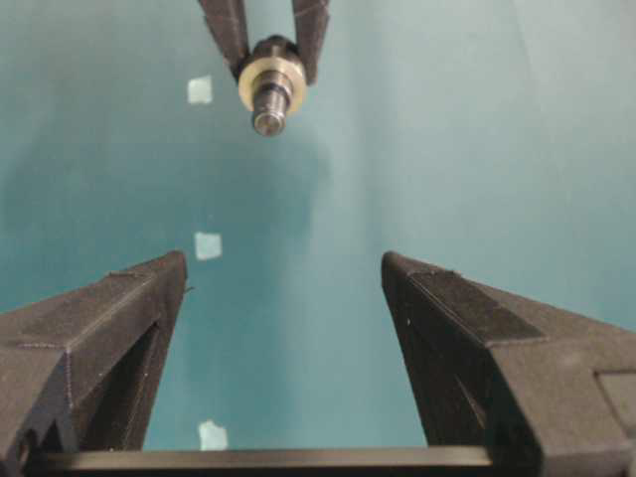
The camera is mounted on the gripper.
Which has the lower depth value, point (x=442, y=107) or point (x=412, y=441)?
=> Point (x=412, y=441)
Which is nearest the camera out of point (x=25, y=374) and point (x=305, y=234)?
=> Point (x=25, y=374)
What distance is point (x=344, y=355) from the camera at, in centimetres? No need to be exact.
=> About 25 cm
